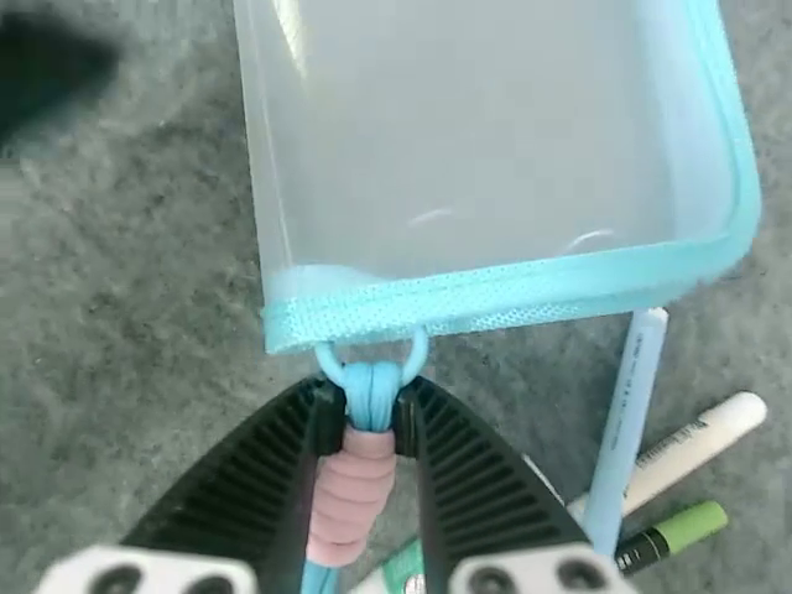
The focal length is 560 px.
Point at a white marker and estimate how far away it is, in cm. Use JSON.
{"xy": [693, 447], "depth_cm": 18.7}
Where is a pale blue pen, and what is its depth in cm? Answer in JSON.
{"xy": [625, 421], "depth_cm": 17.9}
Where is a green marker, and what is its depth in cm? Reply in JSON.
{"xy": [675, 532], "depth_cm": 18.9}
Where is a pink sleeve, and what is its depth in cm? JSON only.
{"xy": [350, 489], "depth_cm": 12.9}
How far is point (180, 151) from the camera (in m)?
0.17
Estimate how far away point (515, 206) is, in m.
0.17
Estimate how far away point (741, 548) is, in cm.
19.9
